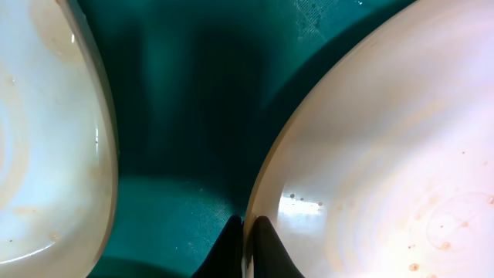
[INFO] jaws-to-white plate at (381, 154) translation: right by 2.0 in, up by 1.0 in and forward by 0.4 in
